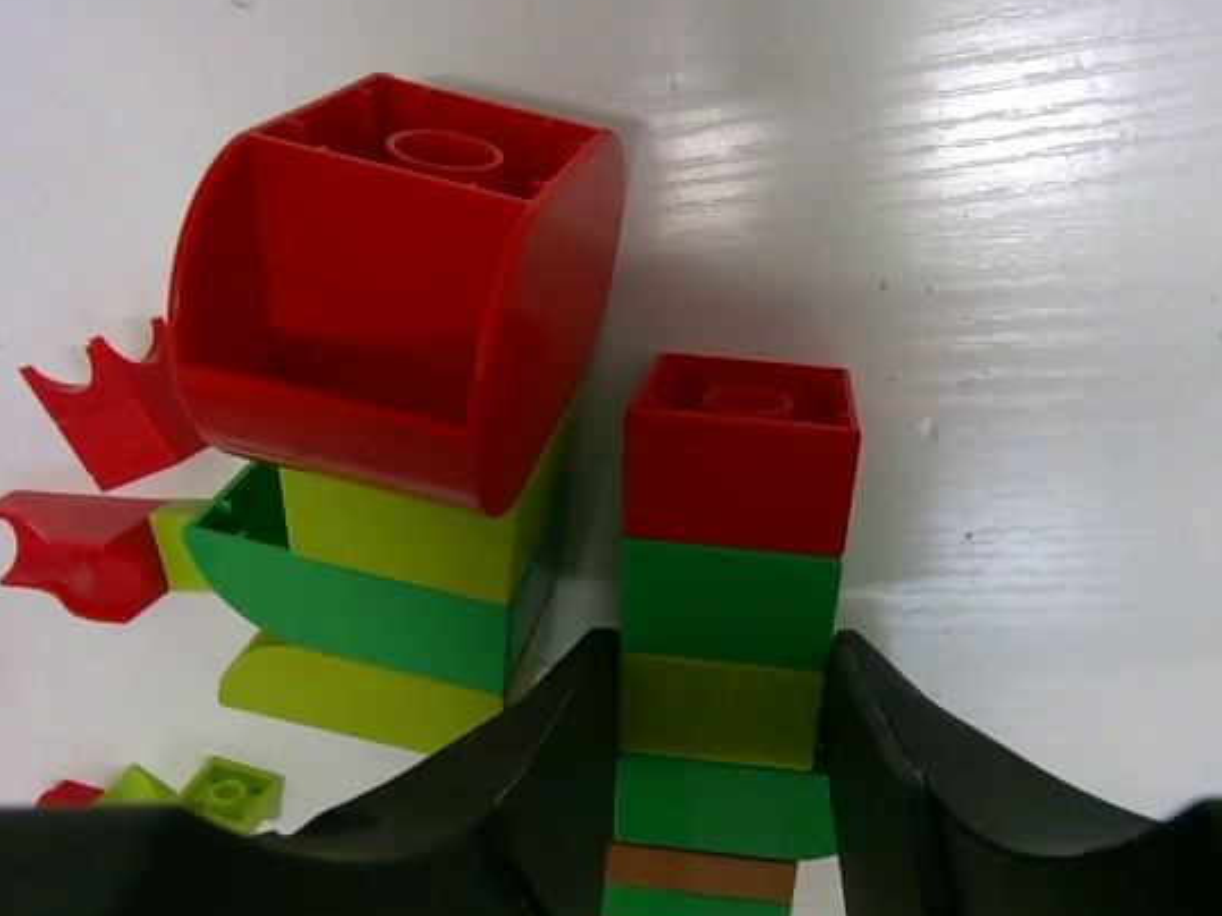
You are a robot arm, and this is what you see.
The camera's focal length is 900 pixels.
**Question:** Determine the length of the green brick at (717, 604). Measure in centimeters. A rough figure will do. Tell me briefly.
**Answer:** The estimate for the length of the green brick at (717, 604) is 3 cm.

**Question:** How wide is the lego block at (744, 450) from the gripper's point of view (centimeters)? A rough figure will do. Tell me briefly.
**Answer:** The width of the lego block at (744, 450) is 3 cm.

**Question:** Estimate the distance that separates the lime brick at (737, 713) and the green brick at (717, 604). Measure in centimeters. A rough figure will do. Tell me briefly.
**Answer:** Between the lime brick at (737, 713) and the green brick at (717, 604), the distance is 2 cm.

